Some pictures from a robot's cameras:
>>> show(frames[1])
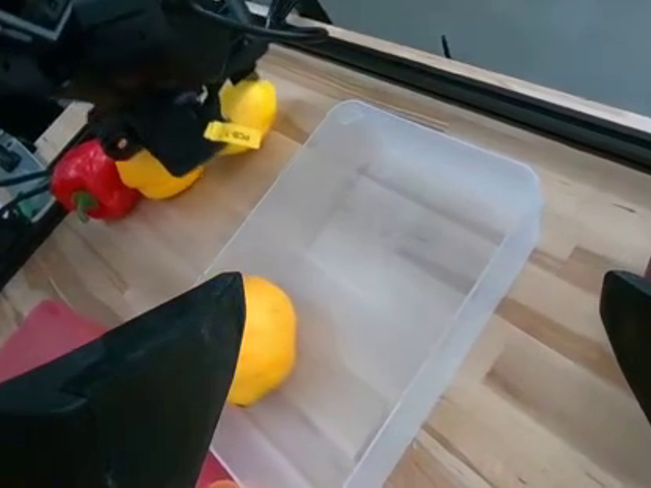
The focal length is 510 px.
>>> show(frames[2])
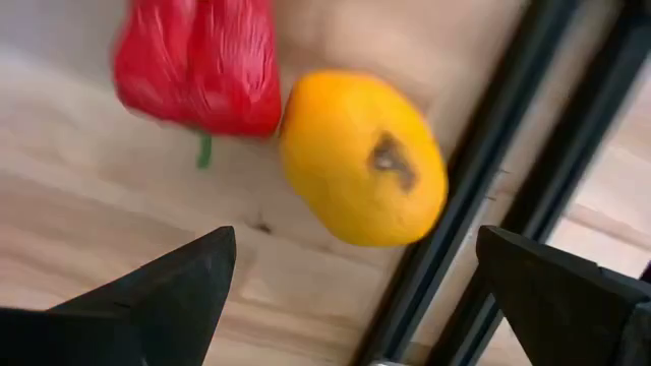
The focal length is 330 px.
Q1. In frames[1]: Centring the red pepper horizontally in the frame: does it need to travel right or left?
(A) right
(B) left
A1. A

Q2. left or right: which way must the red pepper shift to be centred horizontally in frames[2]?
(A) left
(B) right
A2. B

